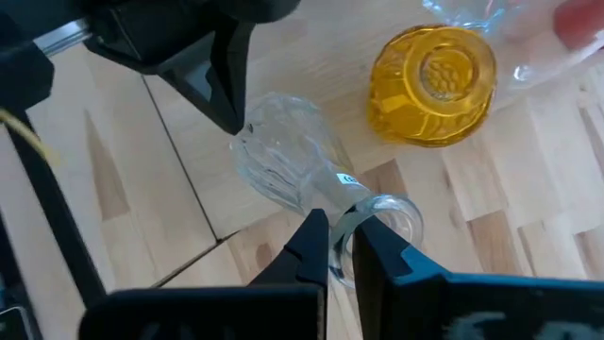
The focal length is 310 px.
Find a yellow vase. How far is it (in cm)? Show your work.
Location: (433, 85)
Edge pixels: (371, 78), (494, 93)
Size in the image = √((494 − 371)² + (93 − 78)²) = 124 px
Actual size ≈ 6.6 cm
Distance from the camera = focal length × actual size ÷ size in the image = 310 × 6.6 ÷ 124 = 16.5 cm
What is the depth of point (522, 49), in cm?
25.1
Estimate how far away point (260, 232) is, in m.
0.306
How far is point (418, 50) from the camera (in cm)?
15.9
